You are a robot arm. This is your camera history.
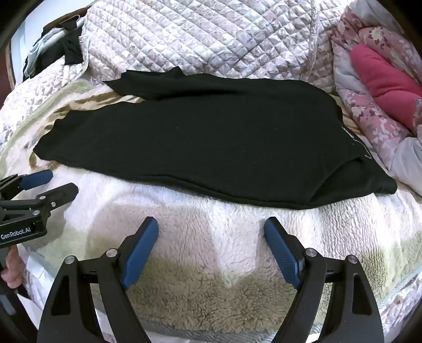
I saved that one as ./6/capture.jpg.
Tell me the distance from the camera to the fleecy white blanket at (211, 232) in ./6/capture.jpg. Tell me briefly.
11.0 centimeters from the camera.
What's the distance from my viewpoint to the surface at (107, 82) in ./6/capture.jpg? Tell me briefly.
Roughly 33.7 centimeters.
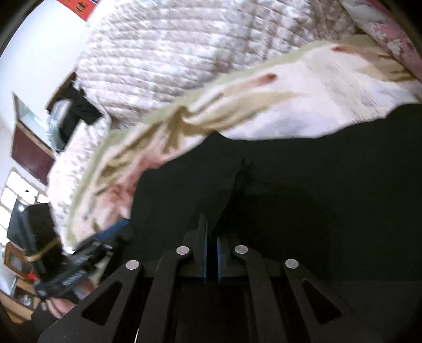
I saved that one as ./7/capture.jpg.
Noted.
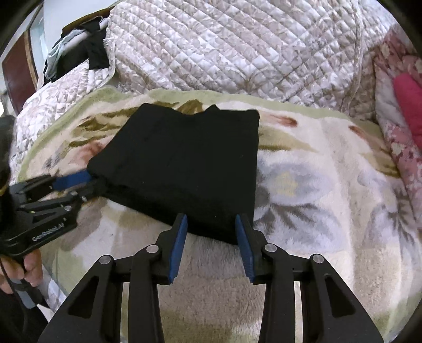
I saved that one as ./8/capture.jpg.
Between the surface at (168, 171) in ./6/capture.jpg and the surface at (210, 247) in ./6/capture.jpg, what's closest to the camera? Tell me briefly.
Going with the surface at (210, 247) in ./6/capture.jpg.
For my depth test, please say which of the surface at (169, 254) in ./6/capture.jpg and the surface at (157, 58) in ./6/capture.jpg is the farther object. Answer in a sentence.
The more distant is the surface at (157, 58) in ./6/capture.jpg.
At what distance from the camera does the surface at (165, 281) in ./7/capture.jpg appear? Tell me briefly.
Estimated at 5.5 centimeters.
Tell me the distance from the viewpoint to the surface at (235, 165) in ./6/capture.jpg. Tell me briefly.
13.7 centimeters from the camera.
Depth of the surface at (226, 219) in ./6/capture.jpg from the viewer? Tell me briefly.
Maybe 11.6 centimeters.
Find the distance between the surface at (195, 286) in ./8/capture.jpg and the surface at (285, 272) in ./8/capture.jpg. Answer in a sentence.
I get 8.5 centimeters.
